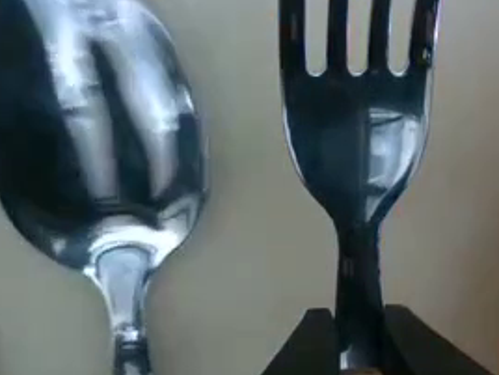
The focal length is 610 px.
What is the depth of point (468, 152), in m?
0.136
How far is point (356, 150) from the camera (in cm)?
9.7
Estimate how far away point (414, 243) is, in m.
0.138
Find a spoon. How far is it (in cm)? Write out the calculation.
Location: (86, 112)
Endpoints: (19, 229), (204, 167)
Span in pixels = sqrt((204 - 19)^2 + (229 - 167)^2) = 195 px
Actual span: about 3.8 cm
Distance from the camera = focal length * actual span / span in pixels = 610 * 3.8 / 195 = 11.9 cm
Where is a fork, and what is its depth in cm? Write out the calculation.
Location: (356, 114)
Endpoints: (287, 130), (427, 130)
Span in pixels = 427 - 287 = 140 px
Actual span: about 2.3 cm
Distance from the camera = focal length * actual span / span in pixels = 610 * 2.3 / 140 = 10.0 cm
